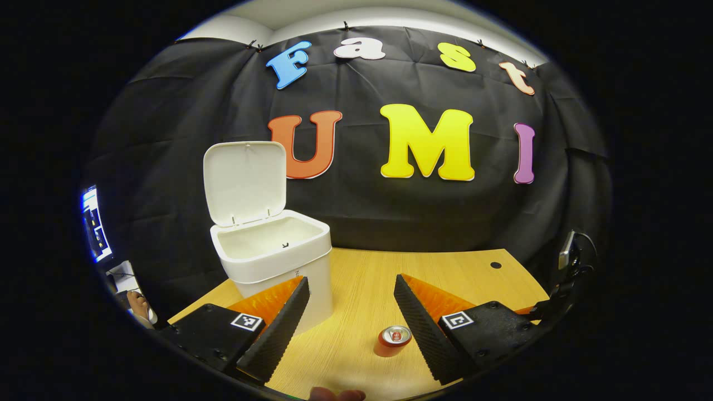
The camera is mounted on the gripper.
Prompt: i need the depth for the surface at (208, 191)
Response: Estimated at 26.0 cm.

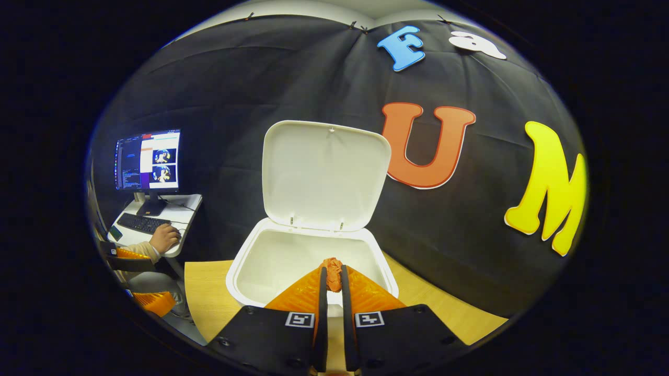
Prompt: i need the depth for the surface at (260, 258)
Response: Estimated at 23.5 cm.

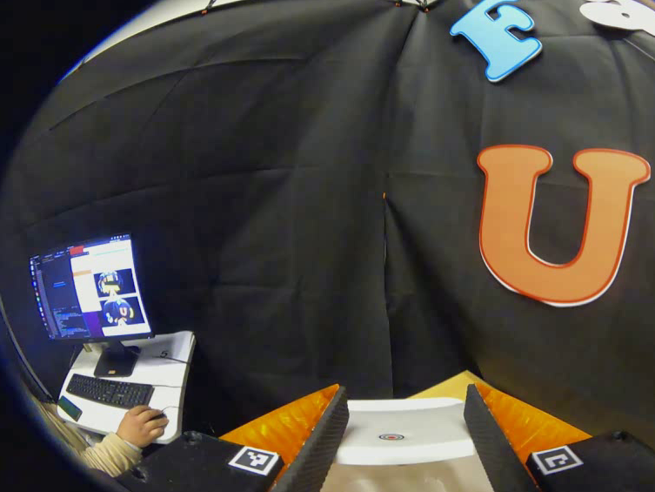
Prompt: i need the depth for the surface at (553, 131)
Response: Estimated at 30.9 cm.

